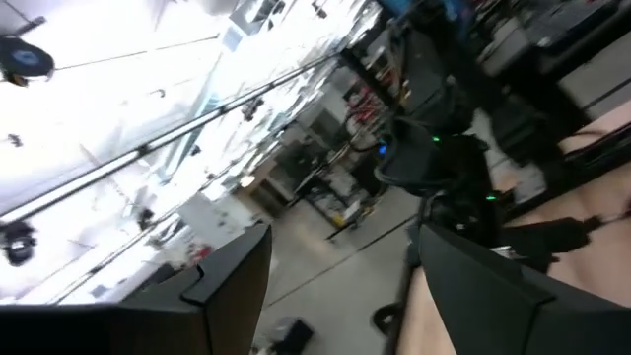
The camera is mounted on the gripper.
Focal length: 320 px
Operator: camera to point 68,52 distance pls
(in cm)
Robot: 252.6cm
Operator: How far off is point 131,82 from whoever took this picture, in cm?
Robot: 326.2cm
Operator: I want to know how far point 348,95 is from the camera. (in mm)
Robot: 5684mm
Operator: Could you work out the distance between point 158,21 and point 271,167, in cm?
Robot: 293.5cm
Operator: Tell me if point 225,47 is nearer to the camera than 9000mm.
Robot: yes
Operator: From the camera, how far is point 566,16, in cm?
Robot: 95.5cm
